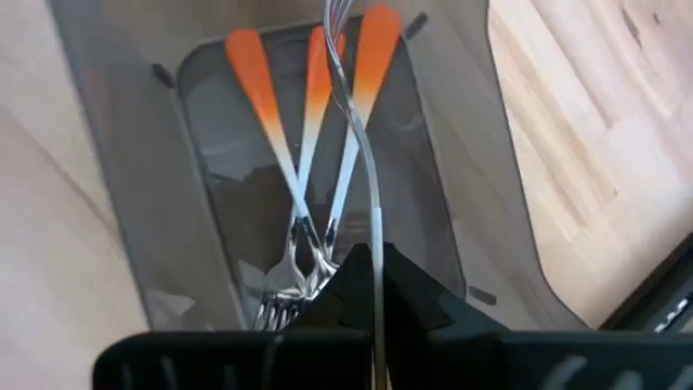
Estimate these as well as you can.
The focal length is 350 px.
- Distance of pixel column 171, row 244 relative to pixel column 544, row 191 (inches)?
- 8 in
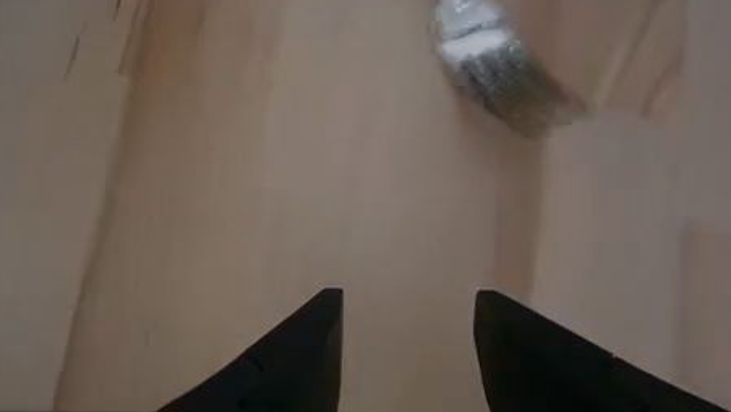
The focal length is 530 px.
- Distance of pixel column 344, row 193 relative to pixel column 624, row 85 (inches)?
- 4 in
